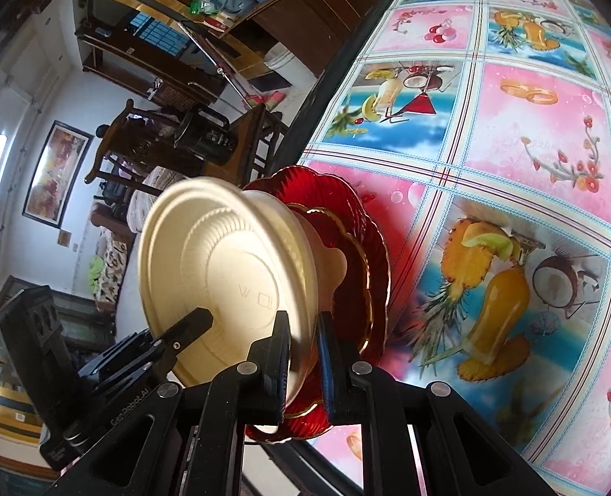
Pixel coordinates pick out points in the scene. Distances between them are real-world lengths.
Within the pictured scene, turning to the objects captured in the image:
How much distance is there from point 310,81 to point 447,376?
1.941 meters

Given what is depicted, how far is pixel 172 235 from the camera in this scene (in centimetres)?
16.3

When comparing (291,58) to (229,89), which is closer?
(291,58)

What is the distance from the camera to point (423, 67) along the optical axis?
18.9cm

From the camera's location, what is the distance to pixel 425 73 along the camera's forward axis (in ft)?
0.610

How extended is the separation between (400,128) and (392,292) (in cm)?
13.6

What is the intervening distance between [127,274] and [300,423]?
4.291 metres

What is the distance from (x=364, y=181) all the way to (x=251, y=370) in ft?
0.553

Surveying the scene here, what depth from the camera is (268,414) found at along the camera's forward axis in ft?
0.216

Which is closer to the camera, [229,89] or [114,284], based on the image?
[229,89]

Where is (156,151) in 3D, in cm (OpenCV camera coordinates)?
(-65.0, -42.9, 93.8)

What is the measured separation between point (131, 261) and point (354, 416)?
4.285 m

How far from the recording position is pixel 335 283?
131 mm

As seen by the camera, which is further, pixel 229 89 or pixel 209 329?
pixel 229 89

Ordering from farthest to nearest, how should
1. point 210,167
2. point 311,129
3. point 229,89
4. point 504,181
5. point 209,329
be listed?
1. point 229,89
2. point 210,167
3. point 311,129
4. point 209,329
5. point 504,181

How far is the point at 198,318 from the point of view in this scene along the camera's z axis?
17.4 centimetres

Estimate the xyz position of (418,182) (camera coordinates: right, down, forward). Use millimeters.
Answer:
(82, -48, 170)

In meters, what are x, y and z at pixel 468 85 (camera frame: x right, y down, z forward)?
(0.140, -0.142, 0.156)

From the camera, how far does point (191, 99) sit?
2959 millimetres

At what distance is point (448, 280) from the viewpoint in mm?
140

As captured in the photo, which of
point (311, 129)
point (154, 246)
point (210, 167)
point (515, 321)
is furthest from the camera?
point (210, 167)

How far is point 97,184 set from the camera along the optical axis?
3.268m

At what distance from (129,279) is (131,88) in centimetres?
328.9
